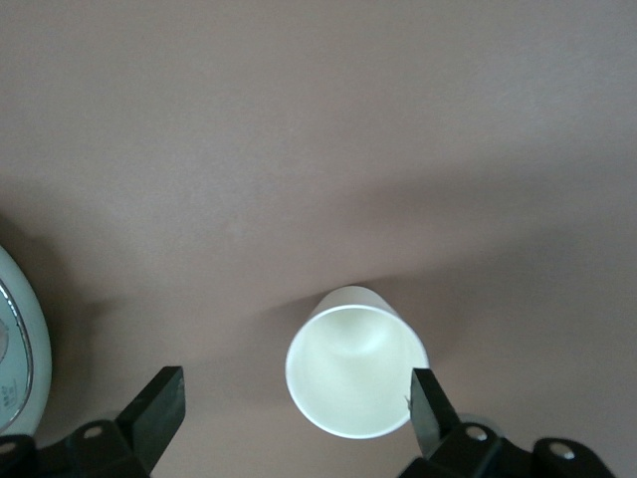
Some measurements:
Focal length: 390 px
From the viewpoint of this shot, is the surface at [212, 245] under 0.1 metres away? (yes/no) no
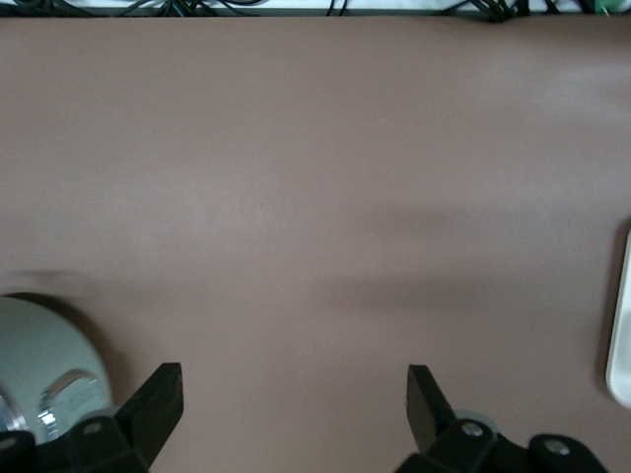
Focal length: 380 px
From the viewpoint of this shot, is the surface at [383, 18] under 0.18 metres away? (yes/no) no
